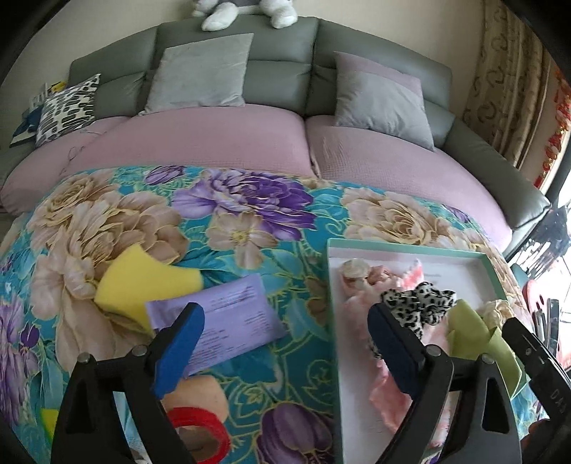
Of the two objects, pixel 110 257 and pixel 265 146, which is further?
pixel 265 146

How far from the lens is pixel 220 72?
1.907ft

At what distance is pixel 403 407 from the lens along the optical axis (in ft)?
0.40

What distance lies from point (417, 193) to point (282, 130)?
381 mm

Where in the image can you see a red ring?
(200, 428)

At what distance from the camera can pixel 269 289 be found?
214mm

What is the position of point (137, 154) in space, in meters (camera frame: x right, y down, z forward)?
(-0.331, -0.205, 0.380)

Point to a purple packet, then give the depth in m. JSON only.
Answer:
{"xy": [221, 314], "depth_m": 0.157}

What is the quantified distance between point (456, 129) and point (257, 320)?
4.088 feet

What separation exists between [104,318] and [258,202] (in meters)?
0.24

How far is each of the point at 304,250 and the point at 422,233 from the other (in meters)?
0.21

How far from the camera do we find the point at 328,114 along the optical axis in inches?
30.39

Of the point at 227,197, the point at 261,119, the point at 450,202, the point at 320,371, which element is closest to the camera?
the point at 320,371

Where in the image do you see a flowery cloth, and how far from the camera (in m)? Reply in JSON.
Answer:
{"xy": [249, 213], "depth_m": 0.281}

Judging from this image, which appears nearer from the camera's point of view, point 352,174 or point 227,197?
point 227,197

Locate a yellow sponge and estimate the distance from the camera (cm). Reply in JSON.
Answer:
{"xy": [142, 285], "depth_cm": 16.0}

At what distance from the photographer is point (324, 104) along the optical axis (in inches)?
29.61

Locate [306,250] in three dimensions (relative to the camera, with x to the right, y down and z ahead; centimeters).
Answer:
(2.5, 0.5, 25.3)

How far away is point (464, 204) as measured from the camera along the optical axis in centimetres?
42.6

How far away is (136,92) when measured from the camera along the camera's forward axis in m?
0.67

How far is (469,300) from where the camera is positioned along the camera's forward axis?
0.720 ft
